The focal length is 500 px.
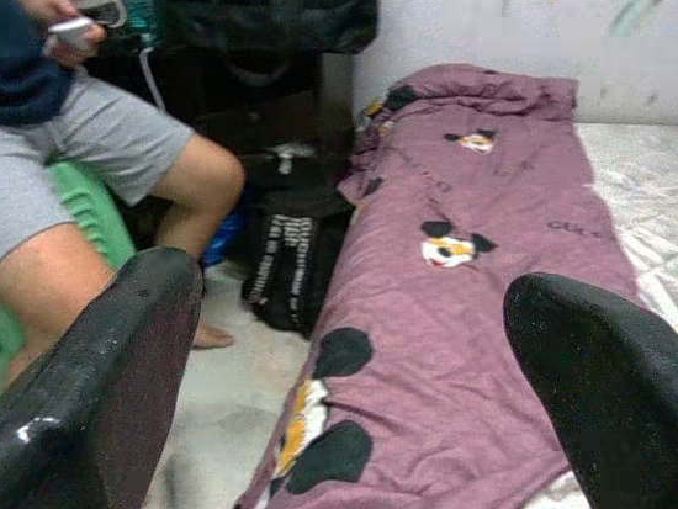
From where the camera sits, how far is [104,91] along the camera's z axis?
84.7 cm

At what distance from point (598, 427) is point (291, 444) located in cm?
51.7

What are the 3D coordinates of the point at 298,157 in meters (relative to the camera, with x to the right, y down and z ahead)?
(-0.098, -0.234, 1.196)

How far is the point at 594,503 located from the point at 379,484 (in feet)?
1.31

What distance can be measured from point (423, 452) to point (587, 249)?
0.47 metres

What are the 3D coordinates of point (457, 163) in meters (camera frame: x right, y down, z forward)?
(0.251, -0.193, 1.060)

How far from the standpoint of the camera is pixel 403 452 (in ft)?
1.54

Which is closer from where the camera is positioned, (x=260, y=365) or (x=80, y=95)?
(x=80, y=95)

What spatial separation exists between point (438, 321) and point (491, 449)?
0.20 meters

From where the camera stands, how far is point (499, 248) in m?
0.79

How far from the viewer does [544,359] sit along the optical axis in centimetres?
9.0

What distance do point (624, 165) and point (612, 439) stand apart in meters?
1.20

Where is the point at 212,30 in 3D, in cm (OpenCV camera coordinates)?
(-25.8, -45.7, 100.2)

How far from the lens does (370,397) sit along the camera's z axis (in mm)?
536

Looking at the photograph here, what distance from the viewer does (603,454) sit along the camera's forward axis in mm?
75

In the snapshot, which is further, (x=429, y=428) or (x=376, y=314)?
(x=376, y=314)

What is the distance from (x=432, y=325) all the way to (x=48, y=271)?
47.8 cm

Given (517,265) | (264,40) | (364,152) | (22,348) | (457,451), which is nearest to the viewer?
(457,451)

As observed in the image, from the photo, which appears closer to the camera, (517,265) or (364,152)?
(517,265)

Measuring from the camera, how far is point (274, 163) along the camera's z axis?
120.6 centimetres

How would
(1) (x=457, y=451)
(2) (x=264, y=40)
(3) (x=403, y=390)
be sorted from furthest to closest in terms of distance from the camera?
1. (2) (x=264, y=40)
2. (3) (x=403, y=390)
3. (1) (x=457, y=451)

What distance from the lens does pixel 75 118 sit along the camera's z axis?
2.620 ft

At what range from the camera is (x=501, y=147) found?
111.9 cm
